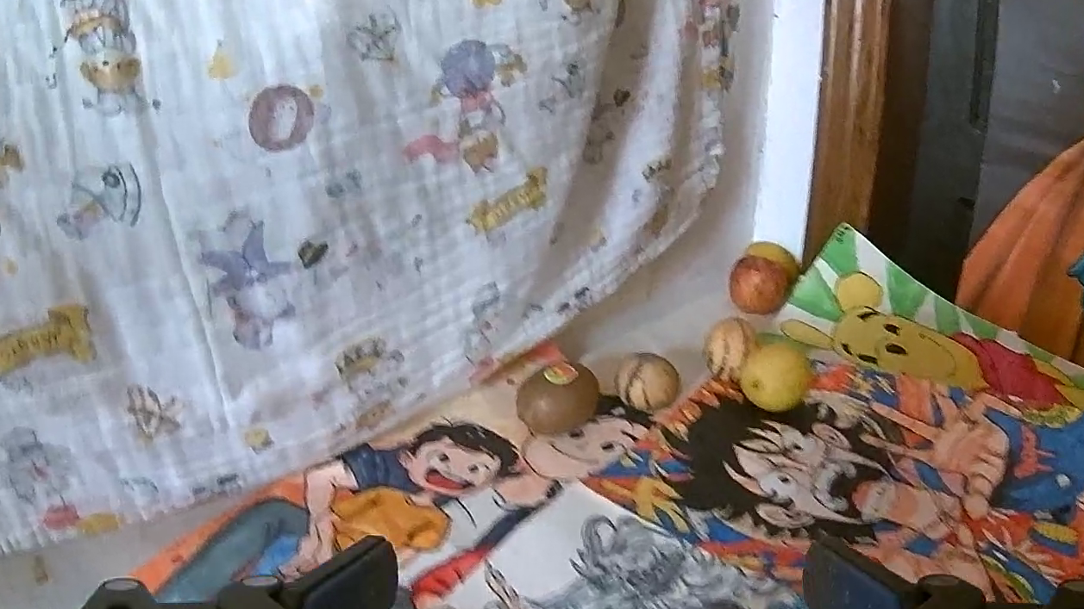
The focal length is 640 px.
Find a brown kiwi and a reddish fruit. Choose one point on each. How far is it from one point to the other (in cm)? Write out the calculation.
Brown kiwi: at (559, 398), depth ≈ 44.9 cm
Reddish fruit: at (760, 283), depth ≈ 65.7 cm
Gap in the image plane ≈ 23.0 cm
Depth gap = 65.7 - 44.9 = 20.8 cm
Total distance = √(gap in the image plane² + depth gap²) = √(23.0² + 20.8²) = 31.0 cm
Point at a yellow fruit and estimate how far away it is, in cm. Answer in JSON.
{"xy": [777, 376], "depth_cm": 48.8}
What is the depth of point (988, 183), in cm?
74.2
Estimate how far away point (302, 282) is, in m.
0.321
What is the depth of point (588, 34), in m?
0.404
